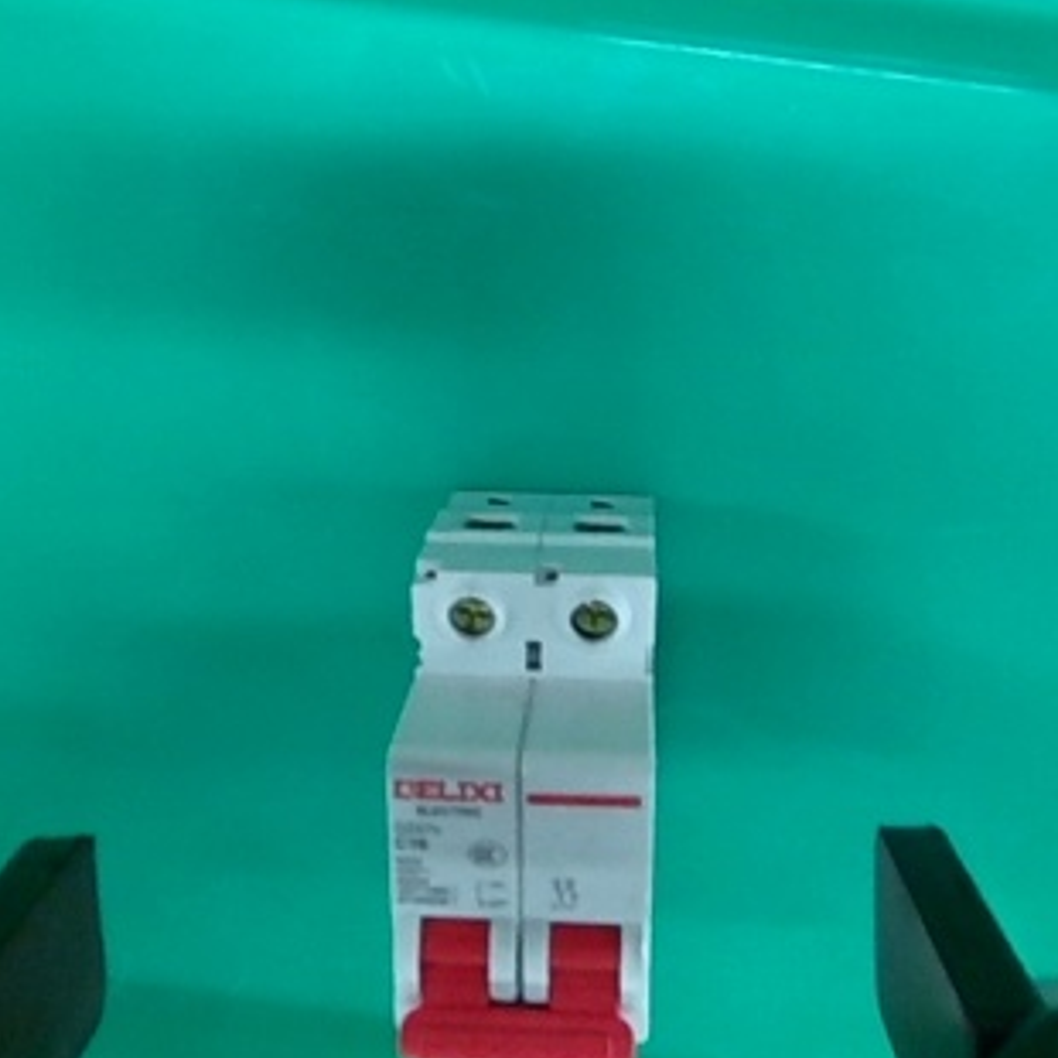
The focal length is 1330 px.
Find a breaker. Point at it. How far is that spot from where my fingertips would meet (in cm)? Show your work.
Where the fingertips would meet: at (487, 854), depth ≈ 16.4 cm
Breaker: at (527, 779), depth ≈ 17.2 cm
Forward = object depth - fingertip depth = 17.2 - 16.4 = 0.8 cm
Right of the fingertips ≈ 0.5 cm
Down from the fingertips ≈ -0.7 cm
Distance = √(forward² + right² + down²) = √(0.8² + 0.5² + (-0.7)²) = 1.2 cm
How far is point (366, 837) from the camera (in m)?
0.249
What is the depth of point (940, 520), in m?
0.227
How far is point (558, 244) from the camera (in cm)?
22.0
